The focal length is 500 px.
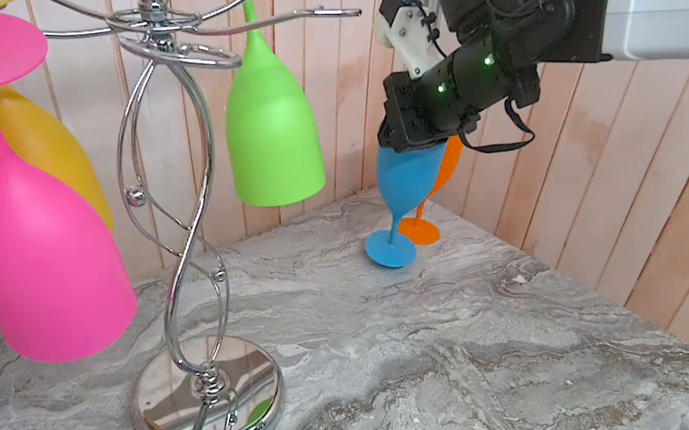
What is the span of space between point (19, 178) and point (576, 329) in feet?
2.011

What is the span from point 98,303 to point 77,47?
338 millimetres

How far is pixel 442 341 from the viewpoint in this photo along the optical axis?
0.593m

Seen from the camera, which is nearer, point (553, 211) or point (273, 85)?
point (273, 85)

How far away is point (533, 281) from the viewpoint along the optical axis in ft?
2.363

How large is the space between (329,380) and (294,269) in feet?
0.653

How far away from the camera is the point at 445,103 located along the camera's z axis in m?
0.498

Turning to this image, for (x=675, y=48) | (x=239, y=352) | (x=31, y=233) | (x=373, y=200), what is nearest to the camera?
(x=31, y=233)

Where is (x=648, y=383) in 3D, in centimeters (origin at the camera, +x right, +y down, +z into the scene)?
(36.3, 18.8, 55.9)

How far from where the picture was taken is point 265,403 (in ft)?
1.551

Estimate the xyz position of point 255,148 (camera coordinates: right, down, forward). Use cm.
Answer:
(-7.2, -4.6, 43.5)

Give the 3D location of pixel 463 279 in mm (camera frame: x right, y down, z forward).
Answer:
(170, 89, 711)

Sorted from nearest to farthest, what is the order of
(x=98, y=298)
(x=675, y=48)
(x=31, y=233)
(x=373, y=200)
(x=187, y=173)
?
(x=31, y=233) → (x=98, y=298) → (x=675, y=48) → (x=187, y=173) → (x=373, y=200)

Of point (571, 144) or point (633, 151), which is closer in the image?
point (633, 151)

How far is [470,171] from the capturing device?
91.2 centimetres

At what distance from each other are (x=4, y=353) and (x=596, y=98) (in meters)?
0.792

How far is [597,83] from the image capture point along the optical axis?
2.396 feet

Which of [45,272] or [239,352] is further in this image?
[239,352]

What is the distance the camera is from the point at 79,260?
307 millimetres

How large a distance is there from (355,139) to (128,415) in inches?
22.24

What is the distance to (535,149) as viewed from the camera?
0.815 metres

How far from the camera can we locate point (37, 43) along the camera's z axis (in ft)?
0.869

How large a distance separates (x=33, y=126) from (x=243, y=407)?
10.59 inches
